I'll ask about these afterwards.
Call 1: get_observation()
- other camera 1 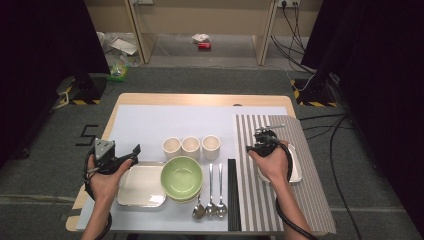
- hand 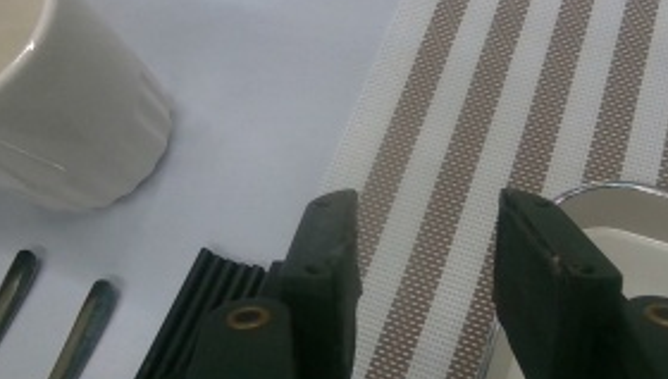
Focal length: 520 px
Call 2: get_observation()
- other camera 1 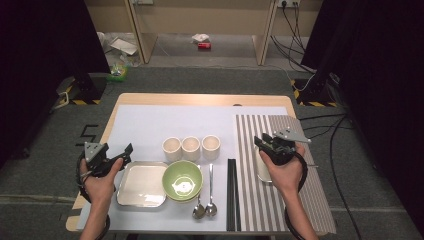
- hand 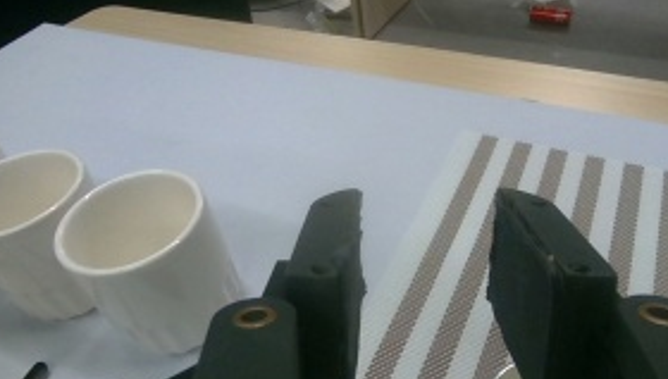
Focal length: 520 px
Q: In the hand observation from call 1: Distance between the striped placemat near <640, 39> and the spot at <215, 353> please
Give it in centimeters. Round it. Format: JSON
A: {"estimate_cm": 18}
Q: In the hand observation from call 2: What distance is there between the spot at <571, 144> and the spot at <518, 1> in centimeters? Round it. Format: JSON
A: {"estimate_cm": 191}
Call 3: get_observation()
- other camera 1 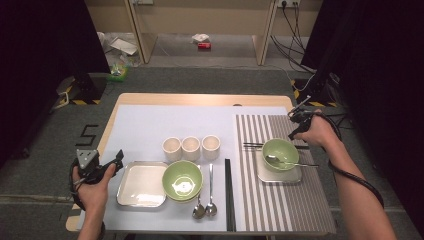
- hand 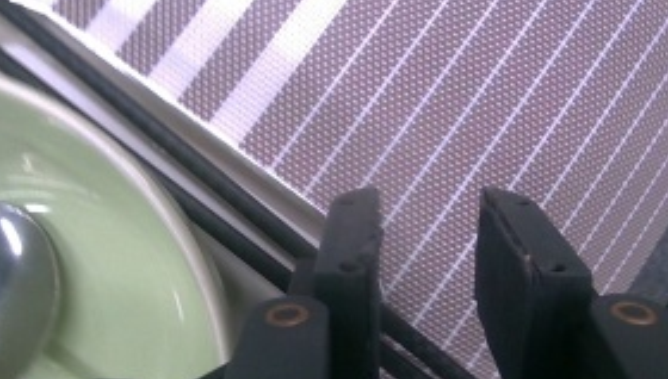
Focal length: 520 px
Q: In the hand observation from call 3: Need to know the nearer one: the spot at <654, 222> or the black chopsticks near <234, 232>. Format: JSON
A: {"estimate": "black chopsticks near <234, 232>"}
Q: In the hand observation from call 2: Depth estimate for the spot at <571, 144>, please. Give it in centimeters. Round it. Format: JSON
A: {"estimate_cm": 32}
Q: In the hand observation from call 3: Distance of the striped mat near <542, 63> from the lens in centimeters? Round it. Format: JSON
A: {"estimate_cm": 16}
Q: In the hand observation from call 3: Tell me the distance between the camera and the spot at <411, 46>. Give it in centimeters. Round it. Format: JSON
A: {"estimate_cm": 16}
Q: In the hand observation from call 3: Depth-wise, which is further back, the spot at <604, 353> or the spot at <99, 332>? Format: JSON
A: {"estimate": "spot at <99, 332>"}
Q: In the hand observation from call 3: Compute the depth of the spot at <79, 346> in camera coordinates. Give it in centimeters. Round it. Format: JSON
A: {"estimate_cm": 15}
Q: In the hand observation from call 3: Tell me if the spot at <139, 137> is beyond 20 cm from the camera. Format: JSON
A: {"estimate": false}
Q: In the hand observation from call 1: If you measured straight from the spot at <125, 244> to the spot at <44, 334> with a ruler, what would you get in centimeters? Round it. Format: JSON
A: {"estimate_cm": 4}
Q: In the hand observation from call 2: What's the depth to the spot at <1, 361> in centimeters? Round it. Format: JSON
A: {"estimate_cm": 27}
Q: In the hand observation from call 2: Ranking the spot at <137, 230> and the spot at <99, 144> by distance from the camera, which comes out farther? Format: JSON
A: {"estimate": "spot at <99, 144>"}
